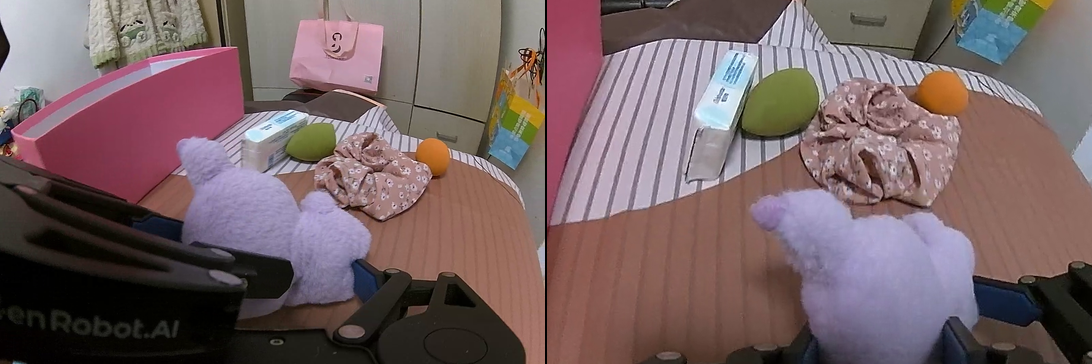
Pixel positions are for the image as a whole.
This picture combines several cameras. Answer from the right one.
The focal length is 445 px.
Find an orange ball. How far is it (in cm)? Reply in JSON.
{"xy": [940, 91], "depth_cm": 32.3}
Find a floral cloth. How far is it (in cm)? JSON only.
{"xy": [880, 143], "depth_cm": 25.5}
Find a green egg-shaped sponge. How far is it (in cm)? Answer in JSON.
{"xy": [779, 101], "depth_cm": 25.9}
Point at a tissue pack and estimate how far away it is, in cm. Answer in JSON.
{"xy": [723, 113], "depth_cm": 21.7}
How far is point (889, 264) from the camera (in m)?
0.14
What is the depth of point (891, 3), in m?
1.07
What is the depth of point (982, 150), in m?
0.34
